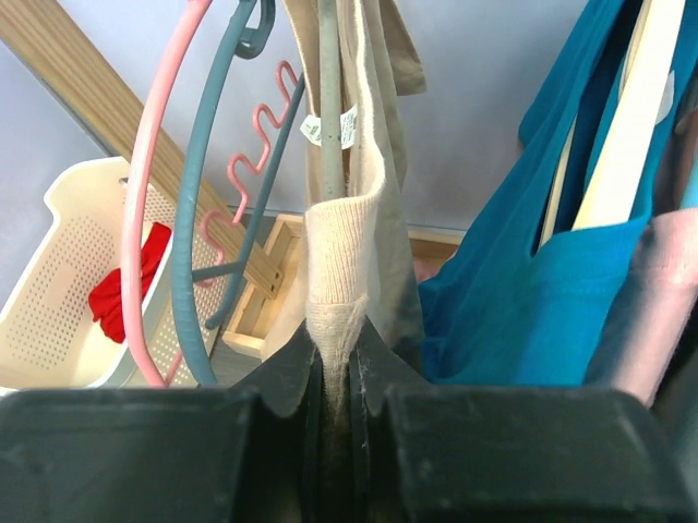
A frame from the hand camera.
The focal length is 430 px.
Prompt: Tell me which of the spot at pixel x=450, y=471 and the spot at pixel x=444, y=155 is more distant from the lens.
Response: the spot at pixel x=444, y=155

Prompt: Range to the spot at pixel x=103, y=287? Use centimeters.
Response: 73.5 cm

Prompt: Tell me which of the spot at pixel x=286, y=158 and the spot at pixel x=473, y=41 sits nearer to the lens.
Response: the spot at pixel x=473, y=41

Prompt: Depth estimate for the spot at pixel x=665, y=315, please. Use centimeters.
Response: 15.1 cm

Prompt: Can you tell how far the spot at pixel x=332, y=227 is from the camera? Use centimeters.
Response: 9.9 cm

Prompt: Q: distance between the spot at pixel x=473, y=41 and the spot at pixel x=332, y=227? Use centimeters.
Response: 43.6 cm

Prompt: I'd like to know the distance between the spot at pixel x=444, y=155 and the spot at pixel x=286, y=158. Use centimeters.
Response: 25.4 cm

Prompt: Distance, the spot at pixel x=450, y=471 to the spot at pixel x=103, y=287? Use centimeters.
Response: 82.2 cm

